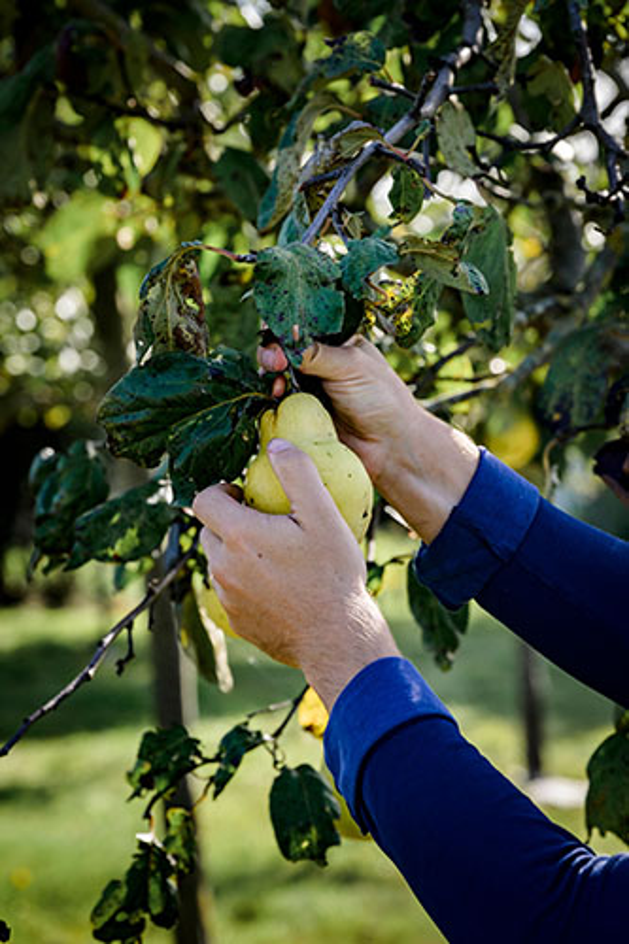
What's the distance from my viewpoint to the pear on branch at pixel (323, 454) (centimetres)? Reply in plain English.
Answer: It's roughly 81.0 centimeters from the lens.
